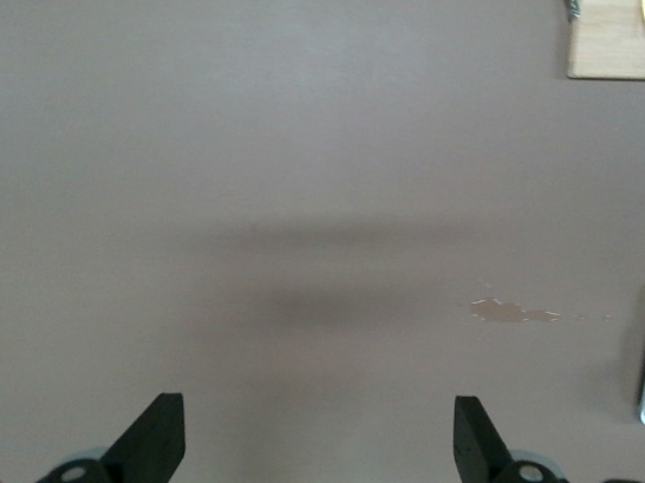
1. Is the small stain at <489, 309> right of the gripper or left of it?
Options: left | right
right
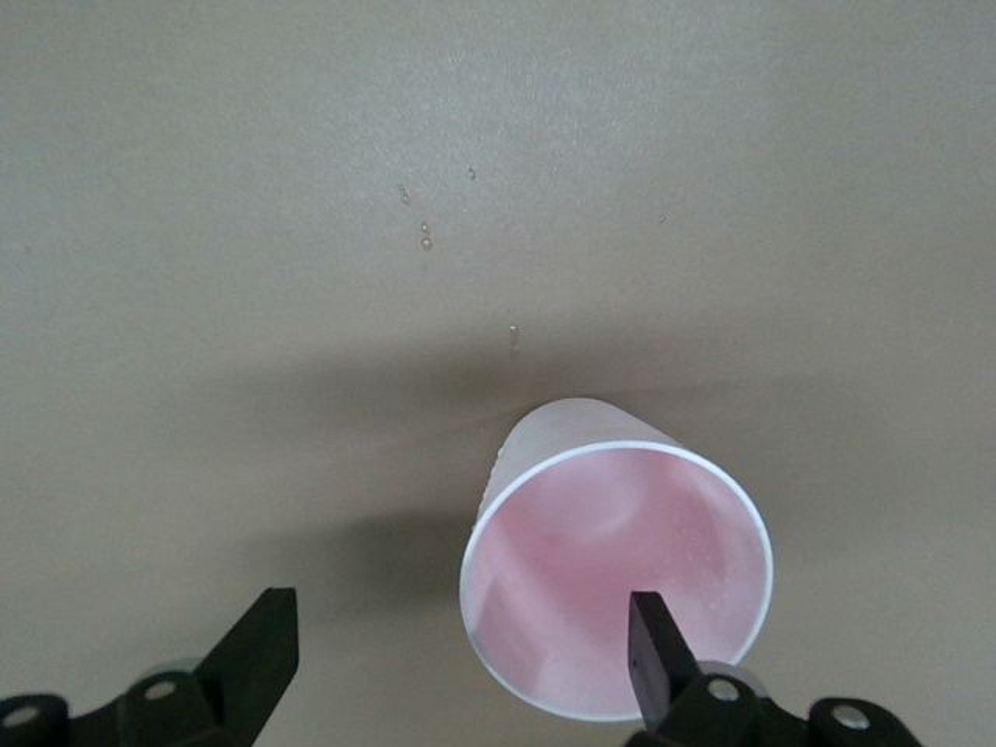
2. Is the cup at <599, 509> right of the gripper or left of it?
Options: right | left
right
